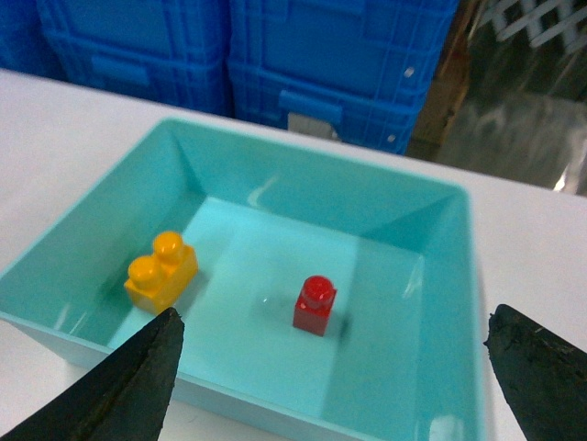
Straight-line range from the fingertips to the red block: 8.2 inches.
The left/right displacement of the yellow brick relative to the tool tip is 5.0 inches left.
The yellow brick is at a depth of 12.1 inches.
